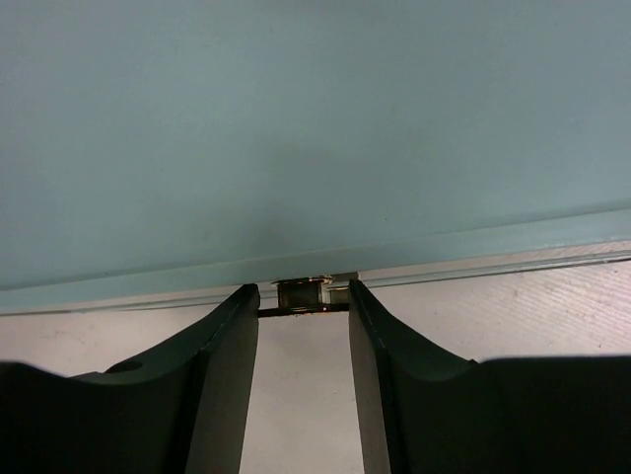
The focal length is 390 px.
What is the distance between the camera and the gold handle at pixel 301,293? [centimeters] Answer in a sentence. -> The z-distance from the camera to the gold handle at pixel 301,293 is 14.8 centimeters.
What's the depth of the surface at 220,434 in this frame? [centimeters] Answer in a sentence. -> The distance from the camera to the surface at 220,434 is 8.7 centimeters.
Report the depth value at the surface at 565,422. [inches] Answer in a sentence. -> The distance from the camera to the surface at 565,422 is 1.2 inches.
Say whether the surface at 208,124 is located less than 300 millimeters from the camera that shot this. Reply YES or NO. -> YES.
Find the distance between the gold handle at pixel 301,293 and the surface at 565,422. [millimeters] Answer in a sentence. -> The segment joining the gold handle at pixel 301,293 and the surface at 565,422 has a length of 121 millimeters.
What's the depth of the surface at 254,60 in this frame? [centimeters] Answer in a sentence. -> In camera coordinates, the surface at 254,60 has a depth of 14.5 centimeters.
